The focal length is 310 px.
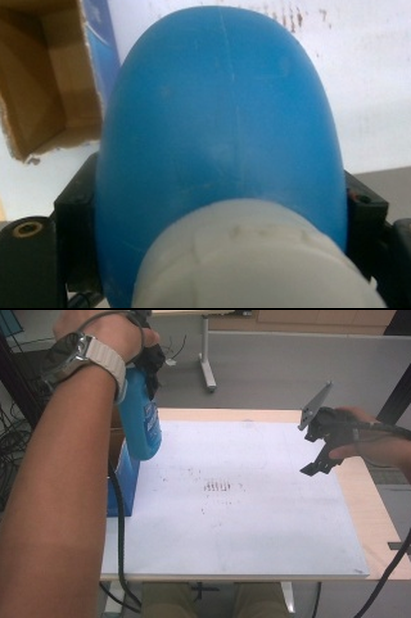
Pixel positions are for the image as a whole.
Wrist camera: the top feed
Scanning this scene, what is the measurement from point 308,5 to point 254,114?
428mm

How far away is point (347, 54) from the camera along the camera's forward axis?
1.500 ft

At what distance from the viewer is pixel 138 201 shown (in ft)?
0.233

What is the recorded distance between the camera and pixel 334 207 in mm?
79

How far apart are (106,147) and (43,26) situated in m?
0.409

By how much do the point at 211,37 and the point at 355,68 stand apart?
1.479ft

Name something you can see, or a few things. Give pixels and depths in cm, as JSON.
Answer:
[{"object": "bottle", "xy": [216, 120], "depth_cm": 7.1}, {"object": "open cardboard box", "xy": [23, 68], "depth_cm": 32.6}]

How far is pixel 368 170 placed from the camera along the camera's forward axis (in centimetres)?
51.3

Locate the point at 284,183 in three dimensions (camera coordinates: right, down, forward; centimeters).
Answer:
(1.8, 0.7, 7.2)

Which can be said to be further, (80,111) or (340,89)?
(340,89)

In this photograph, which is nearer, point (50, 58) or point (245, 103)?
point (245, 103)

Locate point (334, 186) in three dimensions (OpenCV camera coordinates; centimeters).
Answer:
(3.2, 0.8, 8.0)

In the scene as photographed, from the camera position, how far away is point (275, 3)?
42.6 centimetres

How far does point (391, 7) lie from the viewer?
44.6cm

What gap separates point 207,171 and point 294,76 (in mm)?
34

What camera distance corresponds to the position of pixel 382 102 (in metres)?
0.483

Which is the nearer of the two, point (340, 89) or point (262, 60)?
point (262, 60)

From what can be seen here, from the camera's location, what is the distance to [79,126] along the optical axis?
0.424 m
